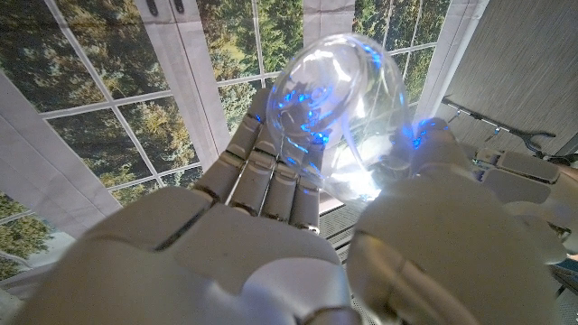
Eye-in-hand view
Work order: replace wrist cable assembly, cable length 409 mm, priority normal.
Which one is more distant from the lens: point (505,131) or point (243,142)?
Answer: Point (505,131) sits farther back.
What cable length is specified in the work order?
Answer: 409 mm
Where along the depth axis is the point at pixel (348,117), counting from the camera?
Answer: 11.4 centimetres, roughly.
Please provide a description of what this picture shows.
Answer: Pale robotic hands with jointed fingers hold a clear, shiny, rounded object with blue glints, in front of a backdrop of white-framed windows with trees beyond.
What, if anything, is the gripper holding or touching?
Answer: A clear, rounded, shiny object
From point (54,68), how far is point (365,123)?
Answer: Approximately 54.6 centimetres.
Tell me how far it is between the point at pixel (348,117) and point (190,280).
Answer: That's roughly 10.0 centimetres.
